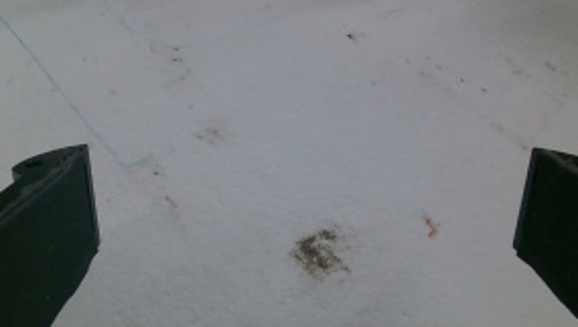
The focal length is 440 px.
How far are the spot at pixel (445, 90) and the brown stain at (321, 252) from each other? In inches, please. about 5.7 inches
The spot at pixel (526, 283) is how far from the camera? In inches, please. about 7.7 inches
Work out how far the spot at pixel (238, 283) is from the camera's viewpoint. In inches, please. about 6.5 inches
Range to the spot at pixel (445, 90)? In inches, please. about 10.6 inches
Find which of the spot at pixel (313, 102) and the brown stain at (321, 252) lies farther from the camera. the spot at pixel (313, 102)
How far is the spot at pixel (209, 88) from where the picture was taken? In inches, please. about 8.9 inches
